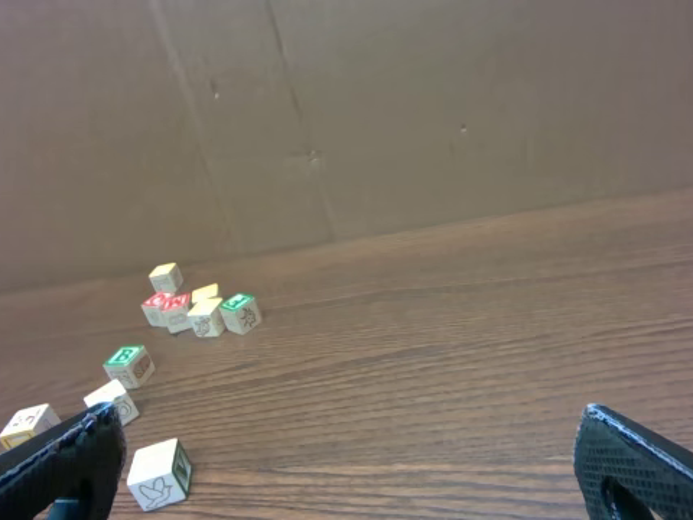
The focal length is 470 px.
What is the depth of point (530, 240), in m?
0.519
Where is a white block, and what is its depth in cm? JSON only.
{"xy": [159, 470], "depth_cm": 30.8}
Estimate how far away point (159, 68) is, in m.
0.581
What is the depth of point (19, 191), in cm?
71.0
